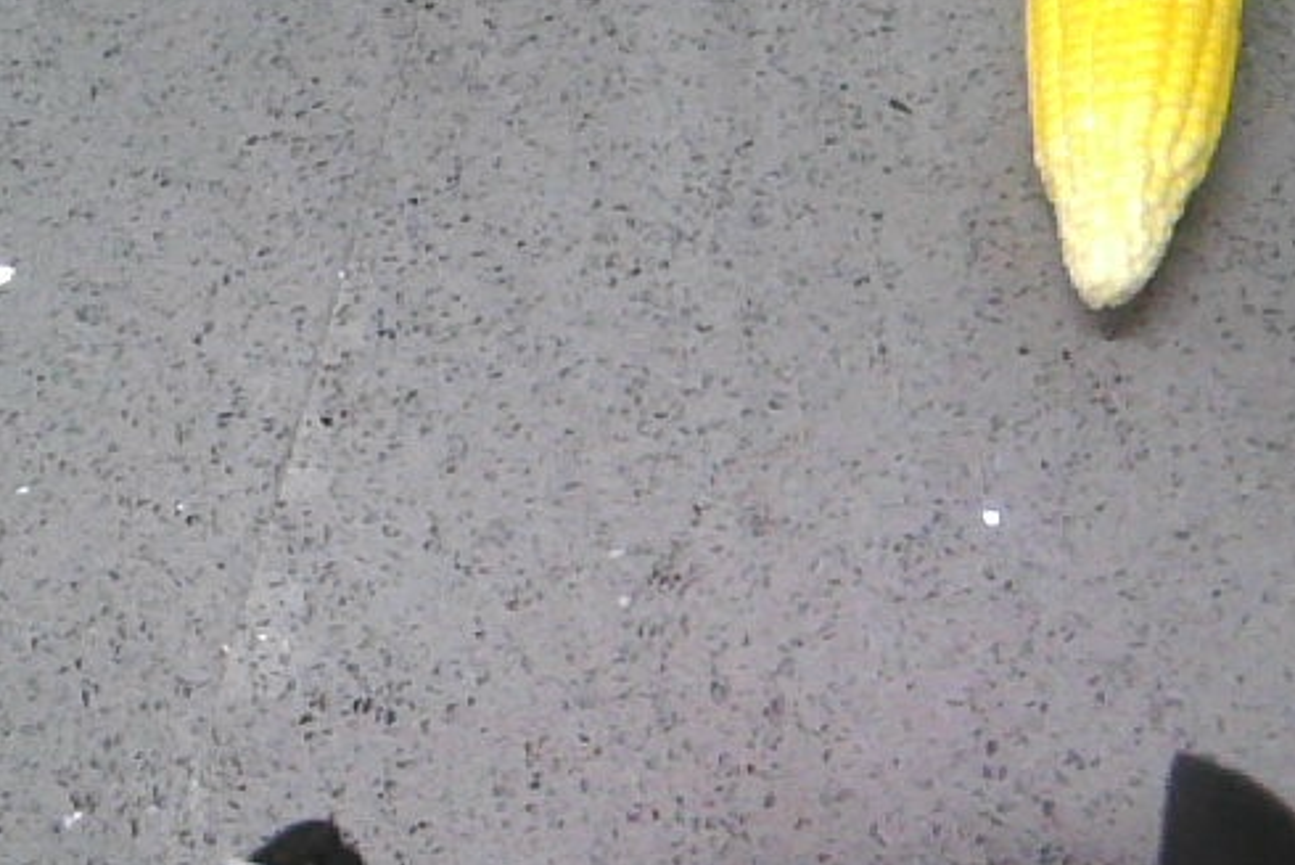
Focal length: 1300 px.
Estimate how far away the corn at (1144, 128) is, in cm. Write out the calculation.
Physical size: about 4.0 cm
Edges: (1032, 128), (1224, 128)
Size in the image = 1224 - 1032 = 192 px
Depth = focal length * physical size / size in the image = 1300 * 4.0 / 192 = 27.1 cm
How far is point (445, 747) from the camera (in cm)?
25.1
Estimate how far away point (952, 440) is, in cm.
27.7
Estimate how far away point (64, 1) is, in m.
0.340
